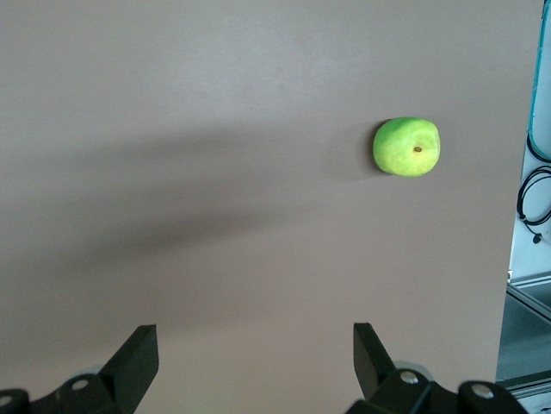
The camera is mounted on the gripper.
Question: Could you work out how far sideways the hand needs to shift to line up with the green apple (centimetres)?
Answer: 17.4 right

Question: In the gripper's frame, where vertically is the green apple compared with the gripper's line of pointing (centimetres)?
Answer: 11.1 up

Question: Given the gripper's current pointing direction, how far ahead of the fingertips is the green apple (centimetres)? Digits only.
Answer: 26.2

